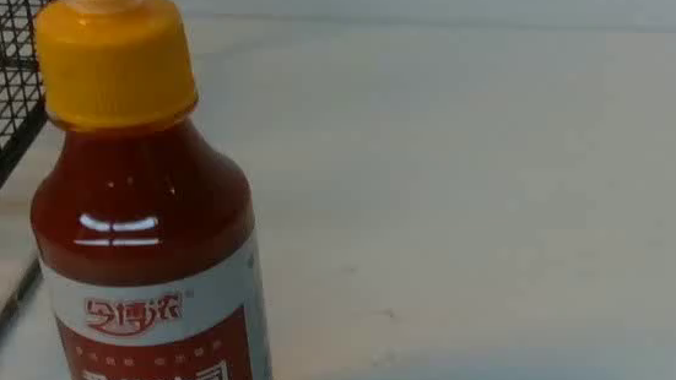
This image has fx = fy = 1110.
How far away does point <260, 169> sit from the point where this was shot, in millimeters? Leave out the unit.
477

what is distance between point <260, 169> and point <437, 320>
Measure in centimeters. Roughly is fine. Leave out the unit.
13

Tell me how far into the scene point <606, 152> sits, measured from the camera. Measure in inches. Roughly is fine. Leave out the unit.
19

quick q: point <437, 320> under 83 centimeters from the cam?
Yes

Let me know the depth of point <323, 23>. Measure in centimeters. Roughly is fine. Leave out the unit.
59

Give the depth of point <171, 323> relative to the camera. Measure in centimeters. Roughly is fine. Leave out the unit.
27

